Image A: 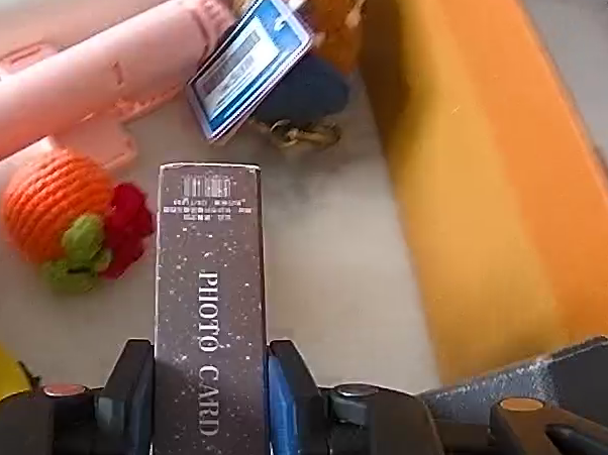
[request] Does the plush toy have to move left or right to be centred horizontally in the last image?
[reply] right
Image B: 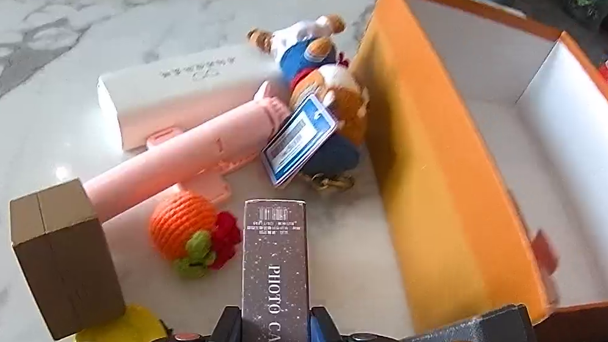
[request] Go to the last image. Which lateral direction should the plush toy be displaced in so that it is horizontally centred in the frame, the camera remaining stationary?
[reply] right
